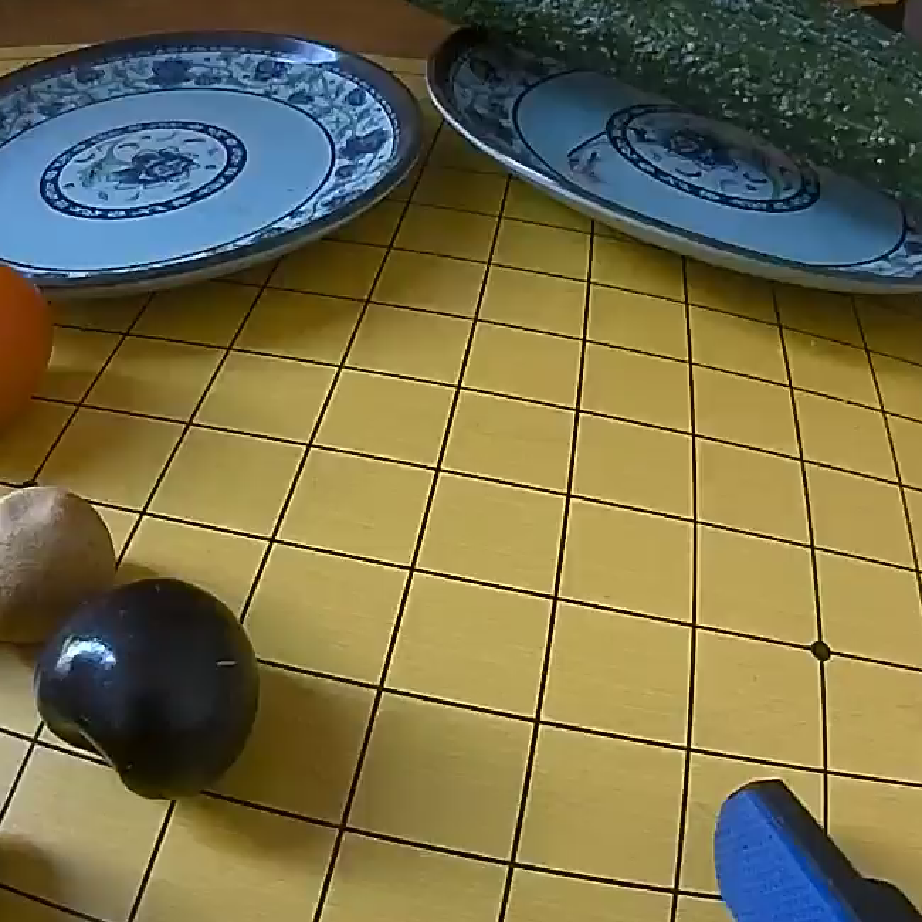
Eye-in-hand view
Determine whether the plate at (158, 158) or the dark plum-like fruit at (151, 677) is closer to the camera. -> The dark plum-like fruit is closest.
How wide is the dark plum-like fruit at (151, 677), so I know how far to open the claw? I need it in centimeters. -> Roughly 2.7 centimeters.
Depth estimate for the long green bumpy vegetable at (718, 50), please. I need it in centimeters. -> About 19.0 centimeters.
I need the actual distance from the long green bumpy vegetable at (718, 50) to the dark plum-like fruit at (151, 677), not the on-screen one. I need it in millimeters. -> I get 209 millimeters.
